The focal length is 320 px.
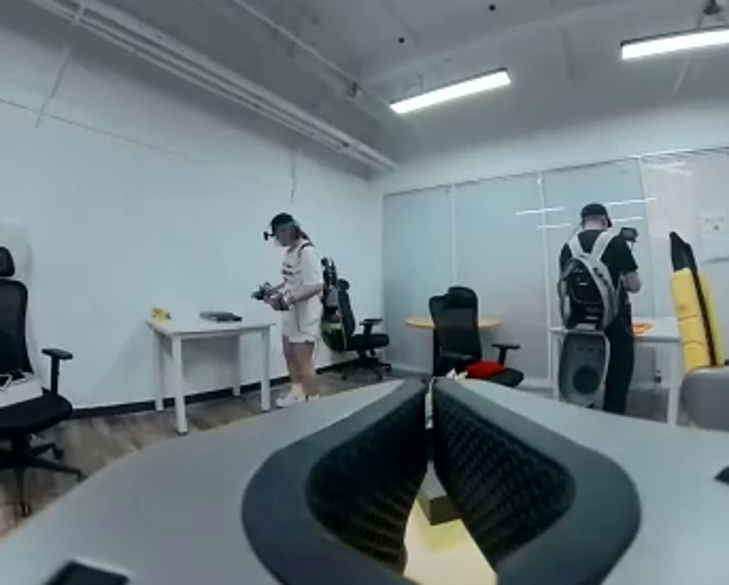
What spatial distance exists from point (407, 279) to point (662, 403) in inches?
118.73

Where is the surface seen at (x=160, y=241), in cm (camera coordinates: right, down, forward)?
(-162.7, -34.5, 241.0)

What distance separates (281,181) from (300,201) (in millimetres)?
304

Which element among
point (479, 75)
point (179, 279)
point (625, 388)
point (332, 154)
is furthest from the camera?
point (332, 154)

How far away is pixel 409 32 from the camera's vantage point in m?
2.56

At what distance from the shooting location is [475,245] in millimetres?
3403

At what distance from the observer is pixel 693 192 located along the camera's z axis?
6.319 ft

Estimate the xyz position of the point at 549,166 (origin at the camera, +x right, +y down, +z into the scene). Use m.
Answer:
(1.922, -1.280, 2.817)

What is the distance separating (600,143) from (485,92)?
1.55 m

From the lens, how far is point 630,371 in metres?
1.52

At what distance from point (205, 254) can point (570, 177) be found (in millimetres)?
3570

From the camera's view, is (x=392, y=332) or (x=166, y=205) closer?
(x=166, y=205)

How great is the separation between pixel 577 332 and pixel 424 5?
3.02m

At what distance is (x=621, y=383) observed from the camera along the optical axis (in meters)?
1.53

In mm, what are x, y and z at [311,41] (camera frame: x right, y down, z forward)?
(-654, -2510, 2702)

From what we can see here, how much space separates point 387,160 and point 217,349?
2788 millimetres

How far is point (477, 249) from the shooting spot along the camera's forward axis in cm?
339.3

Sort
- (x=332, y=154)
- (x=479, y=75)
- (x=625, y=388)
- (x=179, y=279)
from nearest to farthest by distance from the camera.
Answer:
(x=625, y=388)
(x=479, y=75)
(x=179, y=279)
(x=332, y=154)

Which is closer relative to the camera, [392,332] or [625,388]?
[625,388]

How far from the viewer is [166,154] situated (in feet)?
7.65

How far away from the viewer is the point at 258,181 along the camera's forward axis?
3.03 meters

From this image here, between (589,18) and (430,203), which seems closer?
(589,18)

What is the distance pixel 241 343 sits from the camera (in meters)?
3.03
